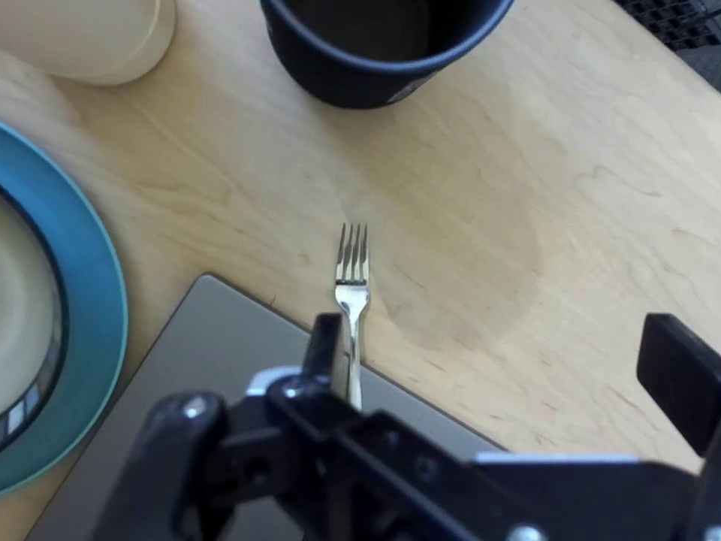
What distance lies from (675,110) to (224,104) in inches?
12.65

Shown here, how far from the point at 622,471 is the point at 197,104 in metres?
0.34

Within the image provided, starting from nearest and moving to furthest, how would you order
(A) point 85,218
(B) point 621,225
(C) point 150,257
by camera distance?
(A) point 85,218, (C) point 150,257, (B) point 621,225

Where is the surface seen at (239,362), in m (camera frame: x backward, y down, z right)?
(-0.374, 0.062, -0.081)

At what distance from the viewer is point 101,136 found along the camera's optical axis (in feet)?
1.17

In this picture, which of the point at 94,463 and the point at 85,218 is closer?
the point at 85,218

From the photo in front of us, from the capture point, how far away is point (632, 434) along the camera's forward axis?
43.6 cm

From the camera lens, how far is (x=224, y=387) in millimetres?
376

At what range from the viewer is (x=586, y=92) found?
38.7 centimetres

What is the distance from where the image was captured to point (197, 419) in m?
0.10

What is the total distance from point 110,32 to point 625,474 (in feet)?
0.95

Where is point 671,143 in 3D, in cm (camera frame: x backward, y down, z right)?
(-40.0, -9.4, 23.1)

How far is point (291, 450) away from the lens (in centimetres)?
11.1

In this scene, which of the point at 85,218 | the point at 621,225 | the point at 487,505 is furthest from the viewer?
the point at 621,225

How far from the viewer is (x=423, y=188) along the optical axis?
0.39 meters

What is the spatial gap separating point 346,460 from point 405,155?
1.029 ft

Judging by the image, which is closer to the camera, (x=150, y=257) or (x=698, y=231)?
(x=150, y=257)

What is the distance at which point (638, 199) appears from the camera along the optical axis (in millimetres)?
404

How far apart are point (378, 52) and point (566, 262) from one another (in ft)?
0.66

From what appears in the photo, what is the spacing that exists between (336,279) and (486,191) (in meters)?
0.12

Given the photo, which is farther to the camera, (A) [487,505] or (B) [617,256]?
(B) [617,256]

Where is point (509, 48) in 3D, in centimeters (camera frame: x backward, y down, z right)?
(-37.6, -15.3, 10.3)

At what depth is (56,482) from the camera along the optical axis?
0.39 metres
